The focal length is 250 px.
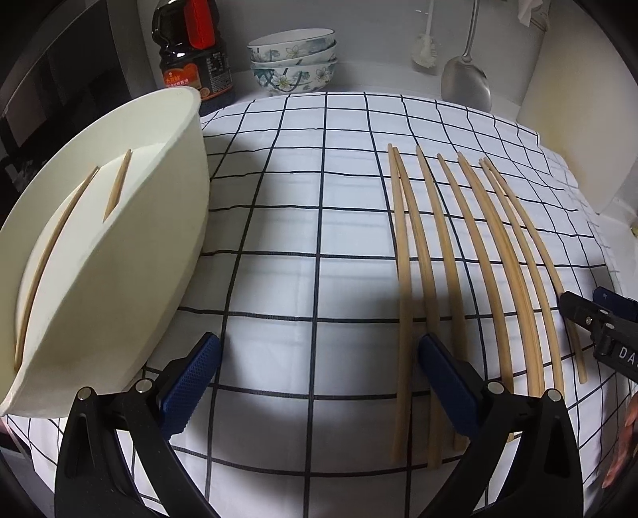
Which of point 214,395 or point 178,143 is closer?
point 178,143

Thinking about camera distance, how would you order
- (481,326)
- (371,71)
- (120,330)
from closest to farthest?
(120,330) → (481,326) → (371,71)

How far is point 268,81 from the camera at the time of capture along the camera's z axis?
239 mm

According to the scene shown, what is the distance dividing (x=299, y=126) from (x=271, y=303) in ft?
0.632

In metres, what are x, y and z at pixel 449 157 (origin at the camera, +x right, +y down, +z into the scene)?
(0.130, -0.109, 0.202)

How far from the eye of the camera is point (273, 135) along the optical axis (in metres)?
0.217

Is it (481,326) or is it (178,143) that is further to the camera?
(481,326)

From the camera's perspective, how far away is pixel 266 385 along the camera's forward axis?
10.3cm

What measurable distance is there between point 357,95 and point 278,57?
107mm

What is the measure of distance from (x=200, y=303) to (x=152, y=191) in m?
0.074

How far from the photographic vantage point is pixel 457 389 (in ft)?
0.228

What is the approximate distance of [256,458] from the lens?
83 mm

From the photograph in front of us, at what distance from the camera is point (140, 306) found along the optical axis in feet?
0.259

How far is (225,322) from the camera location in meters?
0.119

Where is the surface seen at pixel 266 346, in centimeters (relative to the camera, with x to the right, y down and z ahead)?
(-2.6, 3.9, 11.3)

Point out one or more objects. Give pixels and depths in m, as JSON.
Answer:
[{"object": "cream tub", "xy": [132, 279], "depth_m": 0.069}]

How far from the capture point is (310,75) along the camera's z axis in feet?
0.762

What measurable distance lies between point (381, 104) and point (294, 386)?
11.48 inches
